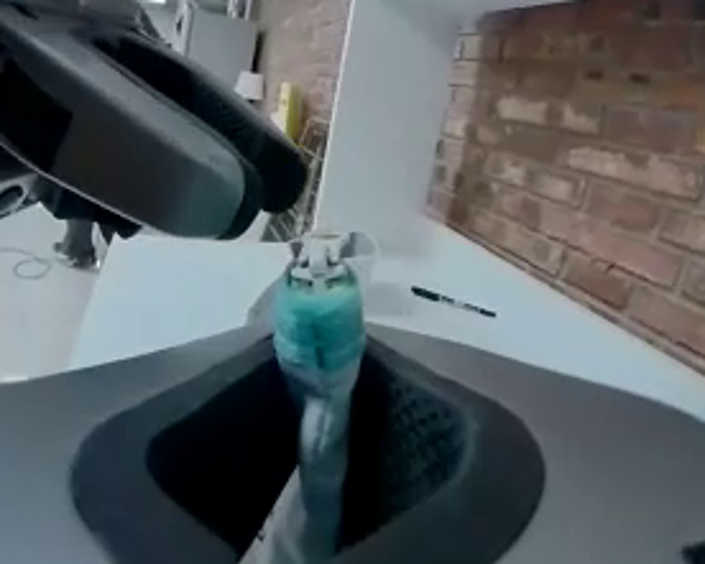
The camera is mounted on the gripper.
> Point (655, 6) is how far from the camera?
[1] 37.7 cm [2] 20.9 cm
[1]
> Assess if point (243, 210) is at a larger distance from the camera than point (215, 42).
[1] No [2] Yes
[1]
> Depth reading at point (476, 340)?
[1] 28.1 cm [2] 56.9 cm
[2]
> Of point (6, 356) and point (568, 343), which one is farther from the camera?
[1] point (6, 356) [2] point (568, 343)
[1]
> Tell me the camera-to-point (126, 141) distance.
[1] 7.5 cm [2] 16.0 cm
[1]
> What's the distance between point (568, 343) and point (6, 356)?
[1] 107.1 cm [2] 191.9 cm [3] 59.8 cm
[2]
